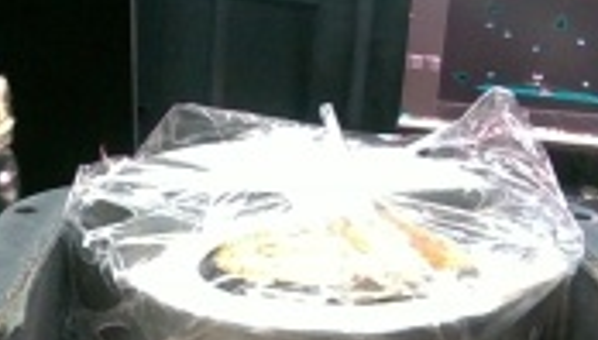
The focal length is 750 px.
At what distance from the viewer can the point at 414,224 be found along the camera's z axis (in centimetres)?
8.6

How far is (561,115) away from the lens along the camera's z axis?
5.814 ft

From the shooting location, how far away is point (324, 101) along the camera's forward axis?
85.36 inches

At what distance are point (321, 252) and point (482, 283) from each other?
0.65 inches

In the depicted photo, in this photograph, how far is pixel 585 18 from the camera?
1734mm

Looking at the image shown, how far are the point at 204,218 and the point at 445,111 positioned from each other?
1.806m

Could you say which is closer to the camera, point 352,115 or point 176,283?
point 176,283

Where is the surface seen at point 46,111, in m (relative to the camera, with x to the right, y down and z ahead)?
(-0.475, -0.109, 1.370)

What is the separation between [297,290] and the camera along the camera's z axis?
0.241ft

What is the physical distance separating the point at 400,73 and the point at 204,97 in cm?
66.6

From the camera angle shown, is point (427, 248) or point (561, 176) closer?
point (427, 248)

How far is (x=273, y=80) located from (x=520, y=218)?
1.851 meters

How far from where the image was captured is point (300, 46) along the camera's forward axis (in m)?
2.050

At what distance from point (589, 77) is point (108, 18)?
3.543ft

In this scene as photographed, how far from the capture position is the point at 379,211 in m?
0.088

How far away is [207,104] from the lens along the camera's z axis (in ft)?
5.400

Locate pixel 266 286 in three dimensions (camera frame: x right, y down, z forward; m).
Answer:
(-0.003, 0.012, 0.074)

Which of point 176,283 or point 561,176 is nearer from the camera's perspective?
point 176,283

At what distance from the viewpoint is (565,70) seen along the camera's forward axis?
5.769 ft

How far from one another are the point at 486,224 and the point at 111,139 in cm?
131.0

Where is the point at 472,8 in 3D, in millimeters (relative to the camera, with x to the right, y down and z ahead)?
(401, -377, 1805)
